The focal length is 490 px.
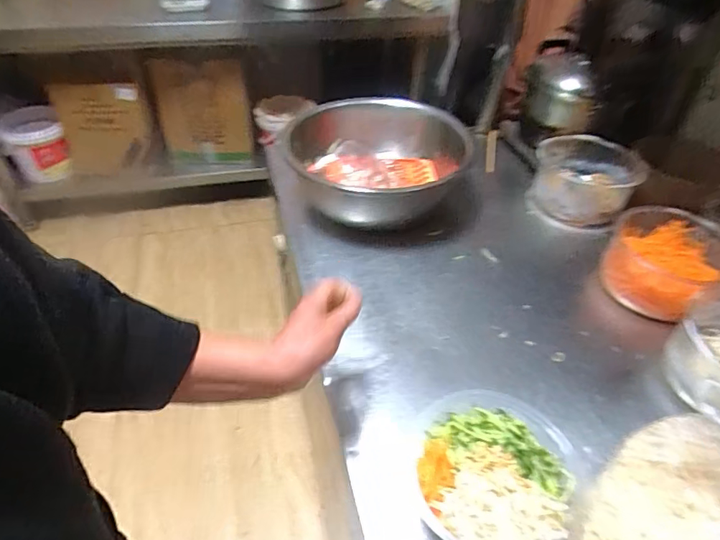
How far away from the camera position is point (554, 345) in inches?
26.49

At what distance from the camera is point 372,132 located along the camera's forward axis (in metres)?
0.988

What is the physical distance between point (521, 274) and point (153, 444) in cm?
109.4

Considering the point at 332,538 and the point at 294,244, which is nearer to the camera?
the point at 294,244

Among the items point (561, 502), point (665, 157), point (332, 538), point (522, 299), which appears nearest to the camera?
point (561, 502)

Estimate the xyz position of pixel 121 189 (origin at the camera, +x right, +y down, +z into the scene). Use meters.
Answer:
(-1.087, -0.369, 2.223)

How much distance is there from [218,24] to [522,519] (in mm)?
1773

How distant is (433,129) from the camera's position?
96.6cm

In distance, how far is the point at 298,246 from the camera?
82.4 centimetres

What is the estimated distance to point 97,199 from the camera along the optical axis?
2209mm

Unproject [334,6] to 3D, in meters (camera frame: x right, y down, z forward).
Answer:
(-0.098, -1.002, 1.857)

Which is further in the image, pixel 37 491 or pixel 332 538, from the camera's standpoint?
pixel 332 538

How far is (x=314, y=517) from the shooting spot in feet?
4.069

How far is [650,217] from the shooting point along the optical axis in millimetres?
787

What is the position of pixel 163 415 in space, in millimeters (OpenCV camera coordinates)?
(-551, 407, 1365)

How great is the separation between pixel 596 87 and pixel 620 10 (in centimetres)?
24.9

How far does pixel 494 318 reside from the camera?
0.703 meters

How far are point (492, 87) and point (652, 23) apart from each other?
1.100 feet

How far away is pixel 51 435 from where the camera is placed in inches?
8.63

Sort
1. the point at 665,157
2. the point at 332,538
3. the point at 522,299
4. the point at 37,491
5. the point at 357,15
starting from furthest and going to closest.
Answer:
1. the point at 357,15
2. the point at 332,538
3. the point at 665,157
4. the point at 522,299
5. the point at 37,491

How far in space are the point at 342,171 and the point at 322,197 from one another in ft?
0.311

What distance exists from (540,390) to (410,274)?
10.06 inches

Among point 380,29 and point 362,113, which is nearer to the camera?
point 362,113
